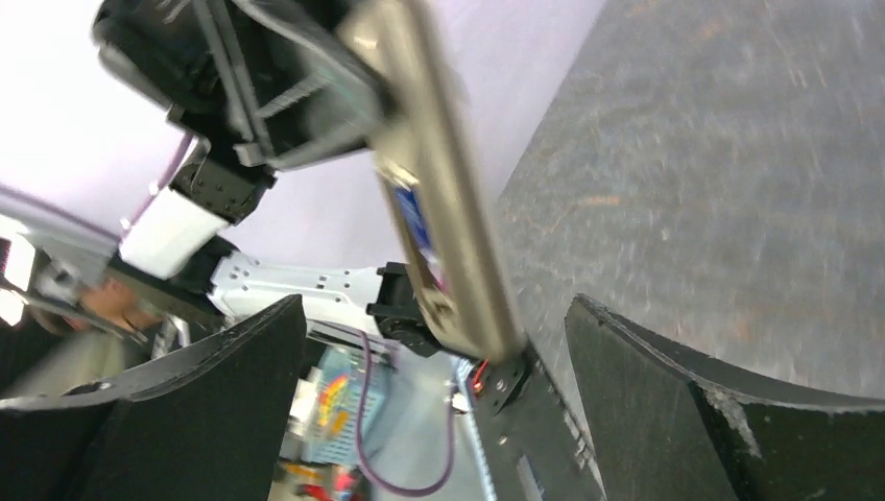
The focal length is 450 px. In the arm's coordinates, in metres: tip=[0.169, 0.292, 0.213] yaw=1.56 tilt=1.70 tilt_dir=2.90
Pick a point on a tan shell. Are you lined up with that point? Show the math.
Tan shell: pixel (445, 209)
Where the gripper would land if lowered vertically: (498, 328)
Error right in the image ≈ 0.024 m (measured parallel to the ground, though from here the point appears left of the landing spot)
Error up in the image ≈ 0.019 m
Image right, in the arm's axes = (cos(yaw), sin(yaw)) = (cos(1.56), sin(1.56)) = (0.011, 1.000)
Image up, in the arm's axes = (-sin(yaw), cos(yaw)) = (-1.000, 0.011)
Move = error right · image right + error up · image up = 0.024 · (0.011, 1.000) + 0.019 · (-1.000, 0.011) = (-0.019, 0.024) m
Target = tip + move = (0.169, 0.292) + (-0.019, 0.024) = (0.150, 0.316) m
Distance to move = √((-0.019)² + 0.024²) = 0.031 m
Lined up (within 0.02 m)? 0.031 ≥ 0.02, so no
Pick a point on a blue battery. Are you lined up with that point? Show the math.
Blue battery: pixel (415, 221)
Where the gripper would land if lowered vertically: (498, 328)
Error right in the image ≈ 0.010 m (measured parallel to the ground, though from here the point appears left of the landing spot)
Error up in the image ≈ 0.028 m
Image right, in the arm's axes = (cos(yaw), sin(yaw)) = (cos(1.56), sin(1.56)) = (0.011, 1.000)
Image up, in the arm's axes = (-sin(yaw), cos(yaw)) = (-1.000, 0.011)
Move = error right · image right + error up · image up = 0.010 · (0.011, 1.000) + 0.028 · (-1.000, 0.011) = (-0.028, 0.010) m
Target = tip + move = (0.169, 0.292) + (-0.028, 0.010) = (0.141, 0.302) m
Distance to move = √((-0.028)² + 0.010²) = 0.030 m
Lined up (within 0.02 m)? 0.030 ≥ 0.02, so no
